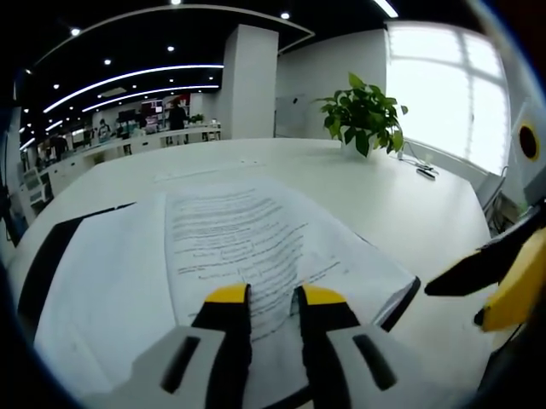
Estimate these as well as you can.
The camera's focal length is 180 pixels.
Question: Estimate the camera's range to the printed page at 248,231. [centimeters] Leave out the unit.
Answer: 18.0

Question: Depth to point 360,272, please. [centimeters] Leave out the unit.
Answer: 12.9

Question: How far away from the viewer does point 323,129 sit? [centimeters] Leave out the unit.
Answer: 261.4

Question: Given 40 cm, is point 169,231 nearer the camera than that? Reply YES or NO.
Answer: YES

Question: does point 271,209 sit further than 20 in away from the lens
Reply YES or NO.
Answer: NO

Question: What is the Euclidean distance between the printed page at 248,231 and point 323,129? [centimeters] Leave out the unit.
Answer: 284.1

